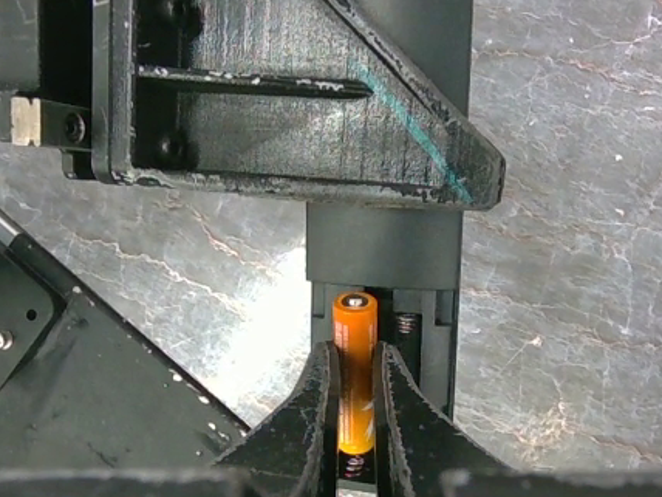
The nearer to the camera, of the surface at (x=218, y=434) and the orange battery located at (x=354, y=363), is the orange battery located at (x=354, y=363).
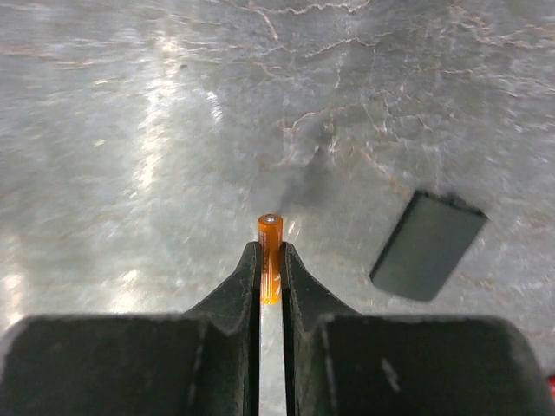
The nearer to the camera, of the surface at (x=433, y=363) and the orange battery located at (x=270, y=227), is the surface at (x=433, y=363).
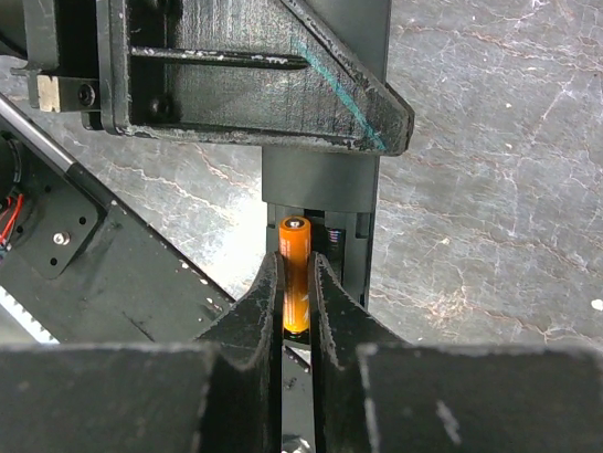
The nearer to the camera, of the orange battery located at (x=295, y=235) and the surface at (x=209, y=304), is the orange battery located at (x=295, y=235).
